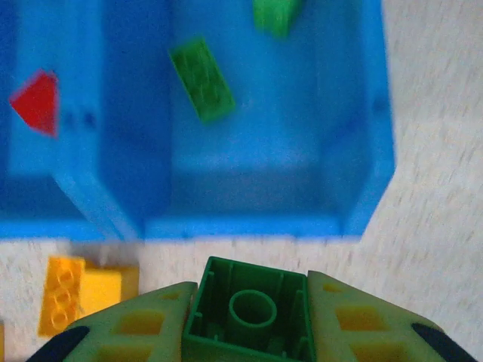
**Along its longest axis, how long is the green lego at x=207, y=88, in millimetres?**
around 65 millimetres

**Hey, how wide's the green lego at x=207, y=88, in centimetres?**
It measures about 3.1 centimetres.

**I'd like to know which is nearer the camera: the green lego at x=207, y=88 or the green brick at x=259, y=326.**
It's the green brick.

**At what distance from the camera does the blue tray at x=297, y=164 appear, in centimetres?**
Its depth is about 24.4 centimetres.

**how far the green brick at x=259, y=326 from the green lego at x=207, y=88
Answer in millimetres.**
That's roughly 203 millimetres.

